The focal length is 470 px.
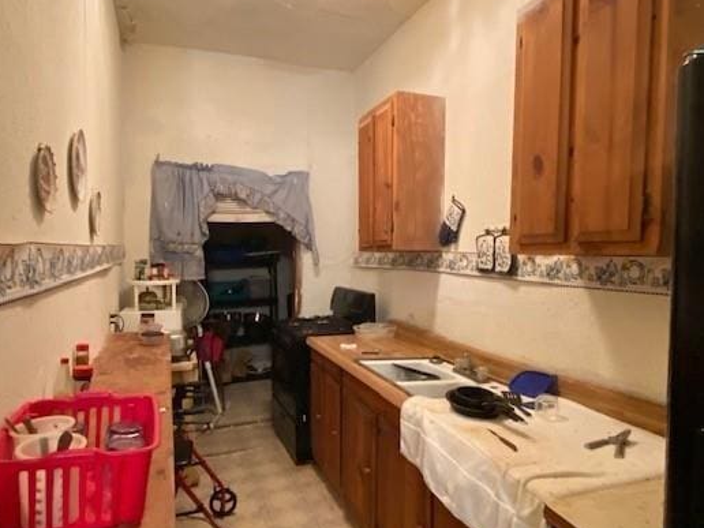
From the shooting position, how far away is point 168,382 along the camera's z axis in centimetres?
171

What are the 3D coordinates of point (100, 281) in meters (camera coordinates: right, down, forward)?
(-1.33, 0.10, 2.52)

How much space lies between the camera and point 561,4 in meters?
1.55

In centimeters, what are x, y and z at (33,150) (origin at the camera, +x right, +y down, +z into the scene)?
(-82, -29, 125)

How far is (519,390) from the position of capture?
1.92 meters

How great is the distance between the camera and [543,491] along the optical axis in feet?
3.62

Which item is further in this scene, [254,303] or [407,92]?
[254,303]

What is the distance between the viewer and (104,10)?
2655 millimetres

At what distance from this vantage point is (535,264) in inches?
80.9

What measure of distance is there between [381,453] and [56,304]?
4.71 feet

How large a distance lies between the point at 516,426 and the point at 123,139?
3.49 m

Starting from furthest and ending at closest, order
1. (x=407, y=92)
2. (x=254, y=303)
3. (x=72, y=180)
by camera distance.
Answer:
1. (x=254, y=303)
2. (x=407, y=92)
3. (x=72, y=180)

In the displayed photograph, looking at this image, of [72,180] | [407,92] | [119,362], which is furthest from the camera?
[407,92]

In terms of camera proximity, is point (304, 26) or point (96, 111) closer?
point (96, 111)

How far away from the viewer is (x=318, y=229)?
430 centimetres

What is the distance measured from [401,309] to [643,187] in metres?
2.21

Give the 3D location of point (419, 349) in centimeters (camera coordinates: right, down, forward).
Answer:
(41, 52, 282)

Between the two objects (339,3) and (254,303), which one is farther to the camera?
(254,303)

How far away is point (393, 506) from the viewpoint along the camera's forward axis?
198 cm

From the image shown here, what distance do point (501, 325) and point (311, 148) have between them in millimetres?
2644

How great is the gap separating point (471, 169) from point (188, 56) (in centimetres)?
261

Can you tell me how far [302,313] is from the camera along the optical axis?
427cm

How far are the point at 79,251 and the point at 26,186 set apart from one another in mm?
738
